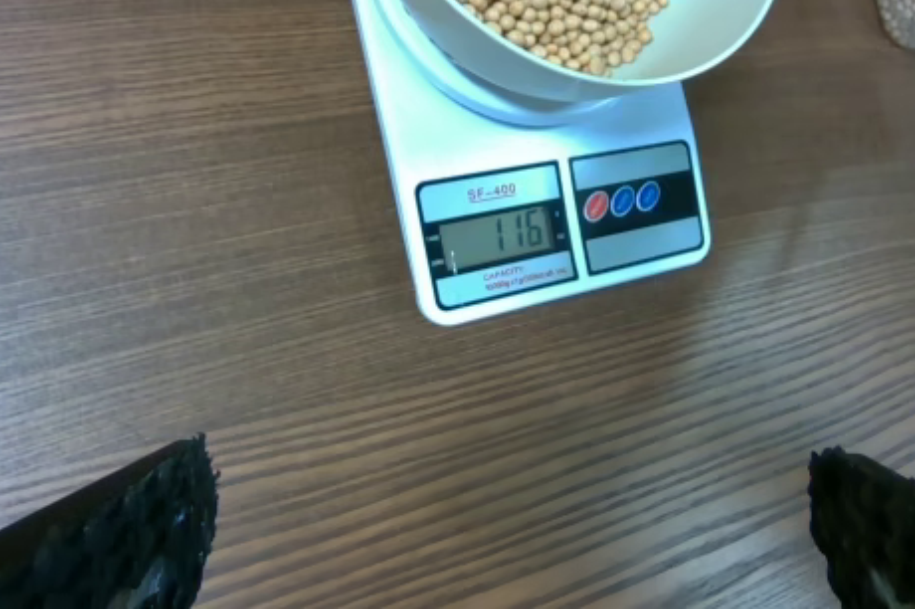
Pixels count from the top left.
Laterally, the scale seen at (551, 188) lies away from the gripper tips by 1.0 centimetres right.
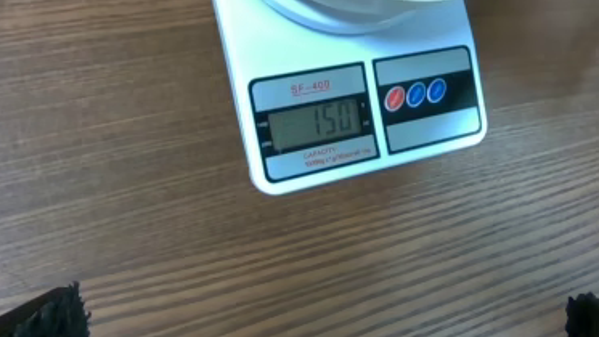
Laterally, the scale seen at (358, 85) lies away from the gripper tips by 1.0 centimetres right.
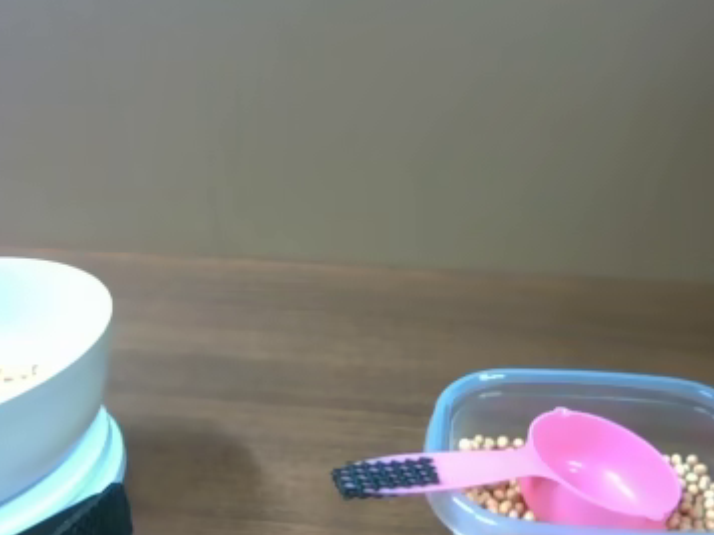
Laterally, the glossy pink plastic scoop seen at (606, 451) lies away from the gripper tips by 8.0 centimetres right.
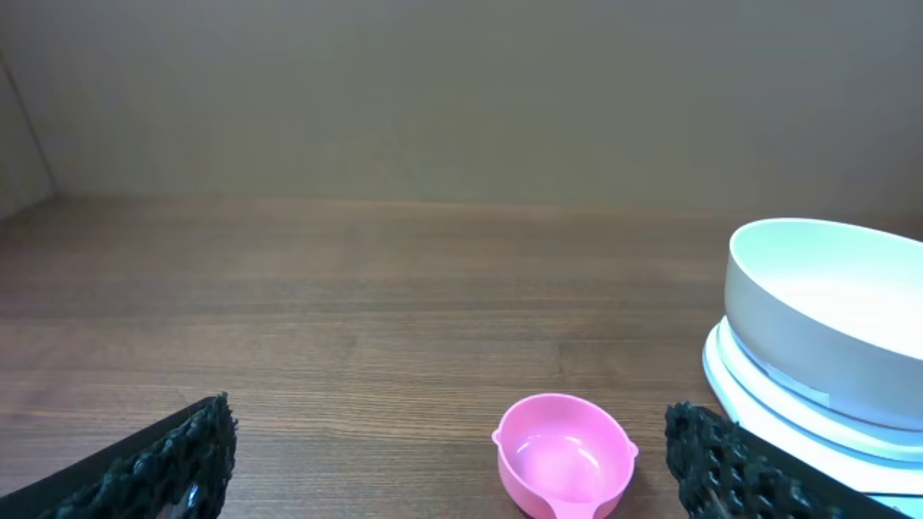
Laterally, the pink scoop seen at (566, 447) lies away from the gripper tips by 6.3 centimetres right.
